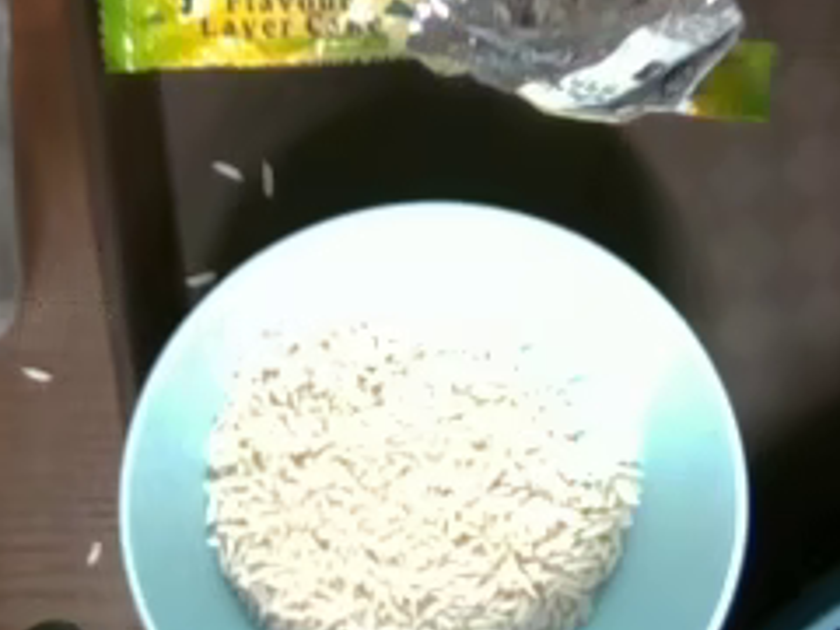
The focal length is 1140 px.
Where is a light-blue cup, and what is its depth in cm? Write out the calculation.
Pixel: (442, 271)
Edge pixels: (120, 505), (743, 505)
Span in the image = 743 − 120 = 623 px
True span ≈ 11.8 cm
Depth = focal length × true span ÷ span in the image = 1140 × 11.8 ÷ 623 = 21.6 cm
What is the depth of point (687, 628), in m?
0.22
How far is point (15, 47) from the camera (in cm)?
24.6
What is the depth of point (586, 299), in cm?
22.0
